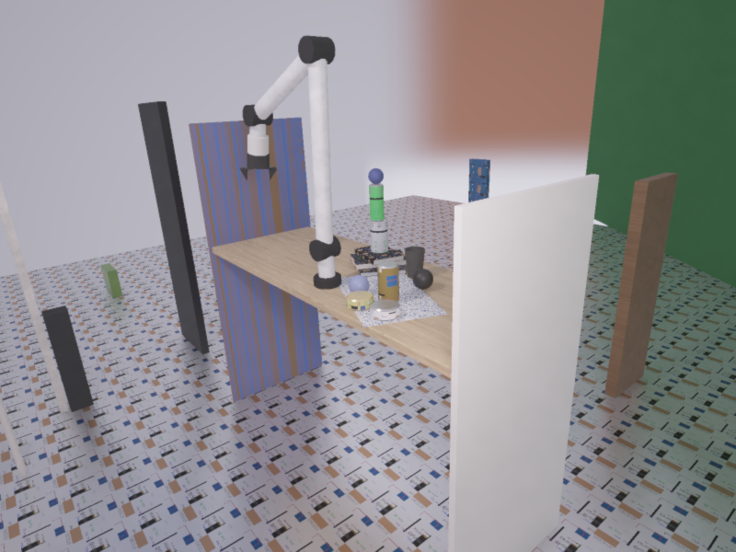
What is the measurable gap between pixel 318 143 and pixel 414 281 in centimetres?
52.8

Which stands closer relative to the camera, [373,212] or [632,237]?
[373,212]

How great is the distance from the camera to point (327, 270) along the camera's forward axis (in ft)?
5.28

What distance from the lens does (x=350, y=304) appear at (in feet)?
4.70

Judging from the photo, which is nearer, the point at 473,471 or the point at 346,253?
the point at 473,471

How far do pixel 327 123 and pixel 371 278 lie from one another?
54.8 centimetres

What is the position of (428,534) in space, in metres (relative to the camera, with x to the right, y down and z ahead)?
(0.208, 0.893, 1.654)

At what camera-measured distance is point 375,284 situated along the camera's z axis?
1.64m

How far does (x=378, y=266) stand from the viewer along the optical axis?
1.45 m

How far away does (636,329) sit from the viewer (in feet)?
7.54

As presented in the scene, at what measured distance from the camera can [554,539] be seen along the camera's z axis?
161.2 cm

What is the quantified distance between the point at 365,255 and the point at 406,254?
7.43 inches

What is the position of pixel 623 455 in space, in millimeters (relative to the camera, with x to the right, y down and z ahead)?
(1053, 741, 1971)

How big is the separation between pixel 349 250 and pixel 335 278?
17.45 inches

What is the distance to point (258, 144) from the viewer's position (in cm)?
170.6

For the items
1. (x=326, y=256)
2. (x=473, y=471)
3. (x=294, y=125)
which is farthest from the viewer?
(x=294, y=125)

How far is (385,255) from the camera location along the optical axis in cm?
177.4
